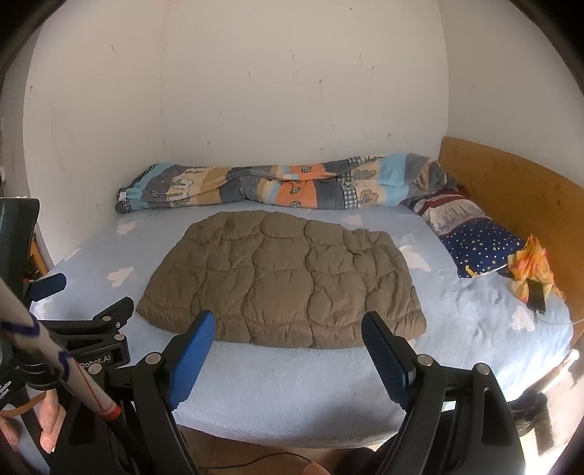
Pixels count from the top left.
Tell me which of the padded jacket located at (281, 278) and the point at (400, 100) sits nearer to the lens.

the padded jacket located at (281, 278)

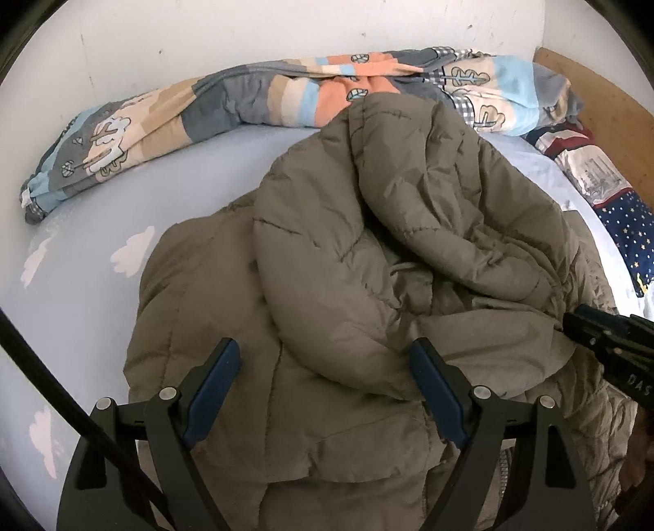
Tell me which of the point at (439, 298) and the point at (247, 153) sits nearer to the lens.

the point at (439, 298)

